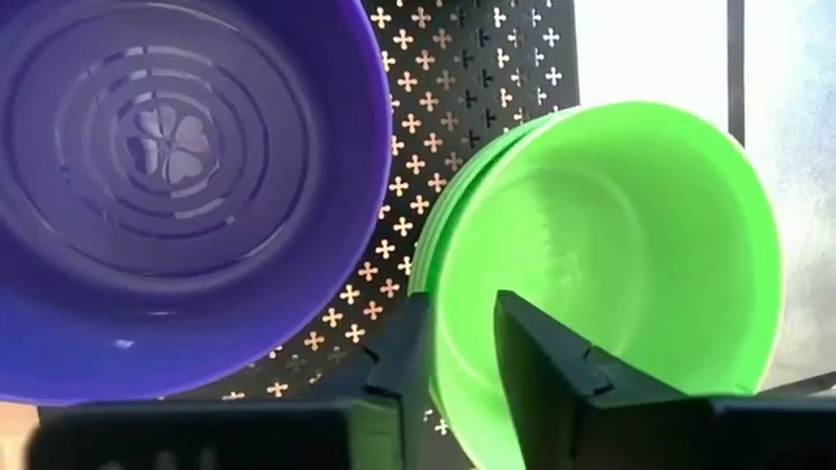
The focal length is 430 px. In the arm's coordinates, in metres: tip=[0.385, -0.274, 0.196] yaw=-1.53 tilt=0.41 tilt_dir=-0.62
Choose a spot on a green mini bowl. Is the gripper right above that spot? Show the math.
Green mini bowl: at (610, 222)
Where the gripper would land: (409, 277)
Error right in the image: about 0.073 m
Error up in the image: about 0.022 m
Image right, in the arm's axes = (cos(yaw), sin(yaw)) = (cos(-1.53), sin(-1.53)) = (0.041, -0.999)
Image up, in the arm's axes = (-sin(yaw), cos(yaw)) = (0.999, 0.041)
Move = error right * image right + error up * image up = 0.073 * (0.041, -0.999) + 0.022 * (0.999, 0.041) = (0.025, -0.072) m
Goal = tip + move = (0.385, -0.274) + (0.025, -0.072) = (0.410, -0.346) m
Distance to move = sqrt(0.025^2 + (-0.072)^2) = 0.076 m
Lined up (within 0.02 m)? 0.076 >= 0.02, so no
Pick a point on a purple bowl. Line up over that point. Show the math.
Purple bowl: at (196, 129)
Where the gripper would land: (409, 277)
Error right in the image: about -0.075 m
Error up in the image: about 0.053 m
Image right, in the arm's axes = (cos(yaw), sin(yaw)) = (cos(-1.53), sin(-1.53)) = (0.041, -0.999)
Image up, in the arm's axes = (-sin(yaw), cos(yaw)) = (0.999, 0.041)
Move = error right * image right + error up * image up = -0.075 * (0.041, -0.999) + 0.053 * (0.999, 0.041) = (0.050, 0.077) m
Goal = tip + move = (0.385, -0.274) + (0.050, 0.077) = (0.435, -0.197) m
Distance to move = sqrt(0.050^2 + 0.077^2) = 0.092 m
Lined up before moving (within 0.02 m)? 0.092 >= 0.02, so no
